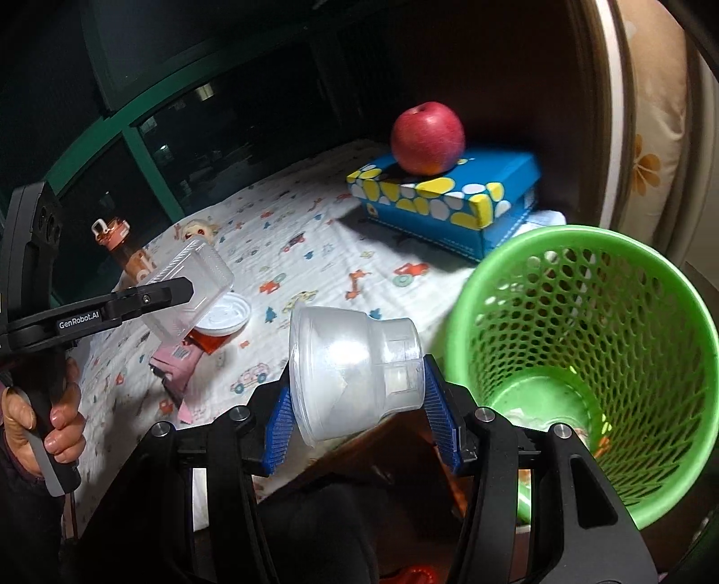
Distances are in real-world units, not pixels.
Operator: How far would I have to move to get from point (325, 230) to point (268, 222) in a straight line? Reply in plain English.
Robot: About 7.3 in apart.
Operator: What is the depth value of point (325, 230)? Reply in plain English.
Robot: That's 18.0 in.
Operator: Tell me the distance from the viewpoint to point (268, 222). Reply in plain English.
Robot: Maybe 22.4 in.
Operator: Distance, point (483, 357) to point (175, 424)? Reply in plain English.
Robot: About 14.5 in apart.
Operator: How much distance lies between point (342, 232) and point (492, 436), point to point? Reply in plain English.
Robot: I get 15.8 in.
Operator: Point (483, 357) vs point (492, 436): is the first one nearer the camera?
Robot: no
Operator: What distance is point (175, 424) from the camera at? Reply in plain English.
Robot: Around 10.2 in.
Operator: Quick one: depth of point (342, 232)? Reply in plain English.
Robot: Point (342, 232) sits about 17.1 in away.
